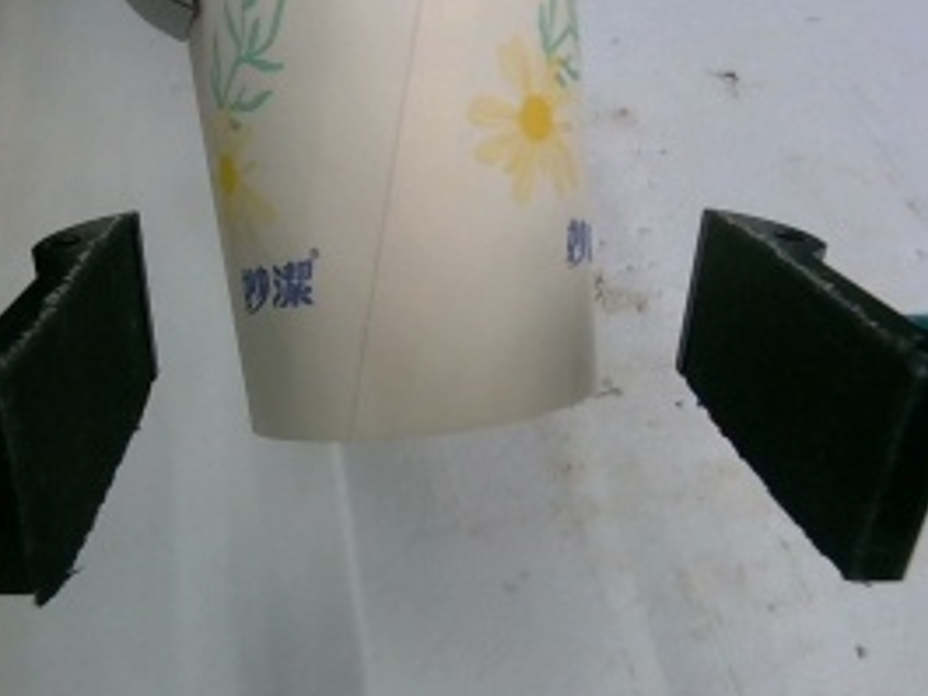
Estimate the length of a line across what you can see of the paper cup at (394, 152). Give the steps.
Real size ~ 4.8 cm
Opposite edges: (211, 164), (575, 141)
Apparent size = sqrt((575 - 211)**2 + (164 - 141)**2) = 365 px
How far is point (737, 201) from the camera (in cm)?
24.7
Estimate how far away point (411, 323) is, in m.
0.094
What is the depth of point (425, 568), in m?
0.180
